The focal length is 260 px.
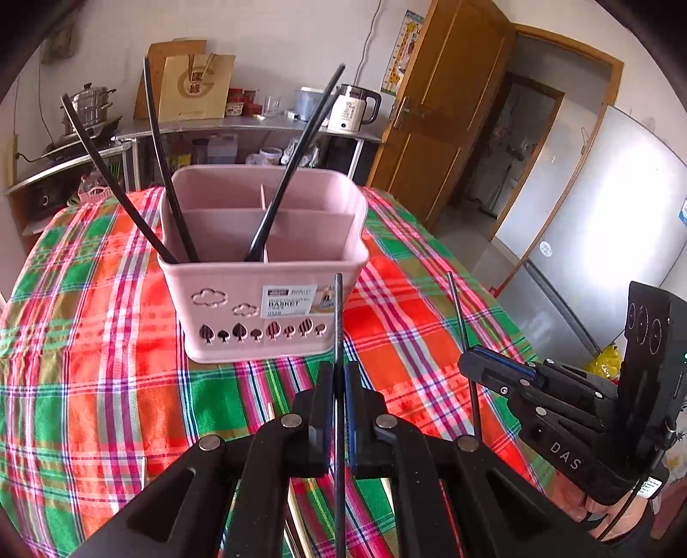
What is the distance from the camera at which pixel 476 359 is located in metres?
0.151

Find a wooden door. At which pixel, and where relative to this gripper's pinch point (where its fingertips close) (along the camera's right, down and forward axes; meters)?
(438, 129), offset (0.557, -1.003, 1.060)

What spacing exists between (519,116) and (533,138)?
345mm

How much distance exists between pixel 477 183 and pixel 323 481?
3.756m

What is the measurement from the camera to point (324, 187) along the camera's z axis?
222mm

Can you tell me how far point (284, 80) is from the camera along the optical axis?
1.018 metres

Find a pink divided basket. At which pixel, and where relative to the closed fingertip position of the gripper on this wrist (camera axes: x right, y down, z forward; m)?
(262,296), offset (-0.053, -0.037, 0.046)

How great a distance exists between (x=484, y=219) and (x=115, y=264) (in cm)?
373.4

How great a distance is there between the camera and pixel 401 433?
0.072m

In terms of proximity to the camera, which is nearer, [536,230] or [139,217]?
[139,217]

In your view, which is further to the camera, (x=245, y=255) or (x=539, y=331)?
(x=539, y=331)

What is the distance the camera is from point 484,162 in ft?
8.939

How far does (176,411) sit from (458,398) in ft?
0.890

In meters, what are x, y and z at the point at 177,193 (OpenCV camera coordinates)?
(-0.121, -0.079, 0.157)

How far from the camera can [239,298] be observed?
17.2 cm

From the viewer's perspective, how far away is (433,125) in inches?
45.59

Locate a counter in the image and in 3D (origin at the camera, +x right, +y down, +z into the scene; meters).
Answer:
(241,127), at (-0.384, -0.670, 0.808)

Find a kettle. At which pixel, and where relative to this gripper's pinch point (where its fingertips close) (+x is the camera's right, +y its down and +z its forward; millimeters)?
[352, 107], offset (54, -865, 787)

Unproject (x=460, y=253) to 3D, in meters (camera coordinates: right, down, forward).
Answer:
(1.041, -0.410, 2.096)

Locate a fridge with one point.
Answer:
(601, 223)

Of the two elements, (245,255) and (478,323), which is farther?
(478,323)

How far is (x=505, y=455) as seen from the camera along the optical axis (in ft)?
0.680
